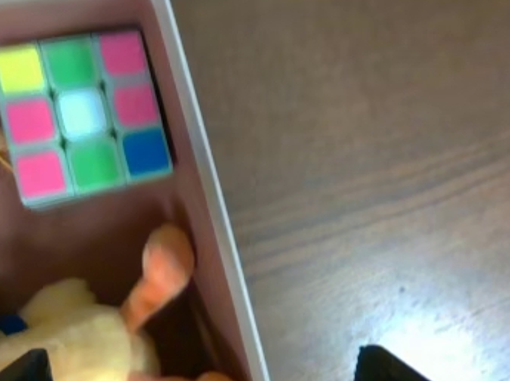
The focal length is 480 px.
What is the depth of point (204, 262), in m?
0.184
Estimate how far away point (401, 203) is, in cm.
27.6
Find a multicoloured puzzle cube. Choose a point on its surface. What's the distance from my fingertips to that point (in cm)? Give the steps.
Where the fingertips would meet: at (205, 373), depth ≈ 9.5 cm
Multicoloured puzzle cube: at (76, 90), depth ≈ 17.5 cm
Ahead = object depth - fingertip depth = 17.5 - 9.5 = 8.0 cm
Right of the fingertips ≈ -4.8 cm
Down from the fingertips ≈ -7.5 cm
Straight-line distance = sqrt(ahead^2 + right^2 + down^2) = sqrt(8.0^2 + (-4.8)^2 + (-7.5)^2) = 12.0 cm
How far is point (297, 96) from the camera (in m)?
0.264
